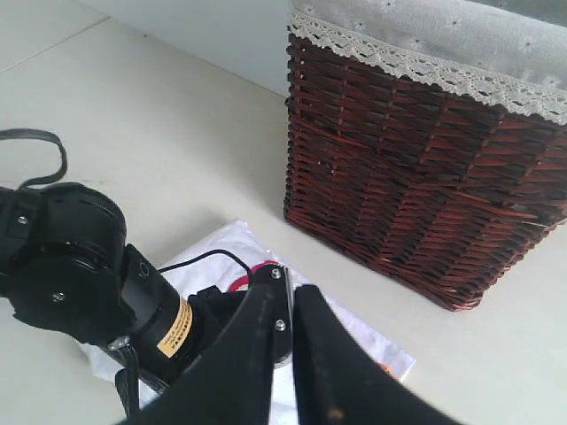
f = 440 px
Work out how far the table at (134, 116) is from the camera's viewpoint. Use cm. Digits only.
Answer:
75.3
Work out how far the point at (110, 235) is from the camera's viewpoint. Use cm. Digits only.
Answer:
29.5
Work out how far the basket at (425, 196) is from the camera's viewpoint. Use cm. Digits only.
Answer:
42.9
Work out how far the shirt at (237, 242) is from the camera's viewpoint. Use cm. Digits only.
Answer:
60.0
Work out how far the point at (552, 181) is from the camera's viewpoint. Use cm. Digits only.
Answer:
34.9
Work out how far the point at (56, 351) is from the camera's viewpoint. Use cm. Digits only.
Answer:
50.2
